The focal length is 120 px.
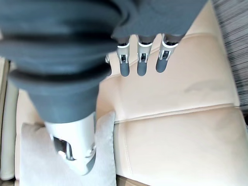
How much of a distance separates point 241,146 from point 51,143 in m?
0.575

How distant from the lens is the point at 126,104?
0.465 m

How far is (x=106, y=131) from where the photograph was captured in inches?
18.08

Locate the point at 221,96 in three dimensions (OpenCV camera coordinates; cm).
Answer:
(24.4, -0.4, 28.9)

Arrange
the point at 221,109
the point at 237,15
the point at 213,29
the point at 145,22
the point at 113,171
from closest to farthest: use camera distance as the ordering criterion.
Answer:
1. the point at 145,22
2. the point at 221,109
3. the point at 213,29
4. the point at 113,171
5. the point at 237,15

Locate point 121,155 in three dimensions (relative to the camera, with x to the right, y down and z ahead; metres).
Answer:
(0.012, 0.221, 0.477)

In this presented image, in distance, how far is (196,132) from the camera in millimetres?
298

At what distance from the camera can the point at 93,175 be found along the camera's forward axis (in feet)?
1.406

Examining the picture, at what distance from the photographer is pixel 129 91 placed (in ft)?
1.498

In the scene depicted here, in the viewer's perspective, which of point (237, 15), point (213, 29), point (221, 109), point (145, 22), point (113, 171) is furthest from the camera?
point (237, 15)

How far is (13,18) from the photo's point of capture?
41 millimetres

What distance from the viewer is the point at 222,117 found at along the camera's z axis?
0.280 metres

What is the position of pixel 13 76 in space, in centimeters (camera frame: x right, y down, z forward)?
(-4.6, -1.0, 5.4)

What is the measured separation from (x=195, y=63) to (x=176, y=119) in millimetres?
151

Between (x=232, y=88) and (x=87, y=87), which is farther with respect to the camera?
(x=232, y=88)

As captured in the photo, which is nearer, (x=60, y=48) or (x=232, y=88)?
(x=60, y=48)

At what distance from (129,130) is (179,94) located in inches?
8.31

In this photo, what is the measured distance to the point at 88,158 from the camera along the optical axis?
0.105 meters

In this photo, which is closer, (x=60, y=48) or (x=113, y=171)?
(x=60, y=48)

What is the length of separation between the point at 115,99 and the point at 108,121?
93mm

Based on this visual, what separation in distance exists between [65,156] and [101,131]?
0.373 m

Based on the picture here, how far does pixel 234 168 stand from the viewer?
0.838ft

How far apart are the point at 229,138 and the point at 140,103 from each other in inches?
9.15
